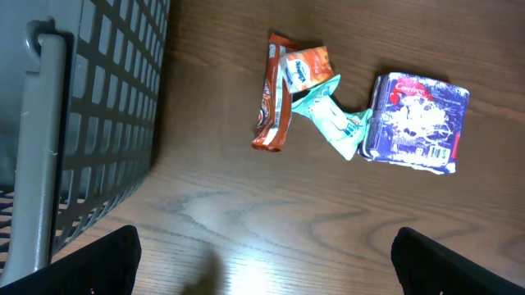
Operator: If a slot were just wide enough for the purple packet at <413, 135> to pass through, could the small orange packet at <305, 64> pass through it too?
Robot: yes
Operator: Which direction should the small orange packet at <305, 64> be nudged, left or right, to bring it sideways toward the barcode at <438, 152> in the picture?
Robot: right
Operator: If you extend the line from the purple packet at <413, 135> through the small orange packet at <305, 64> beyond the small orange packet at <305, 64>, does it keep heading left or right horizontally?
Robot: left
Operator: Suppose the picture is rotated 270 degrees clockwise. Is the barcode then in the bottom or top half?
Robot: top
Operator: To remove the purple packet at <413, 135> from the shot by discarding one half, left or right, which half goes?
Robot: right
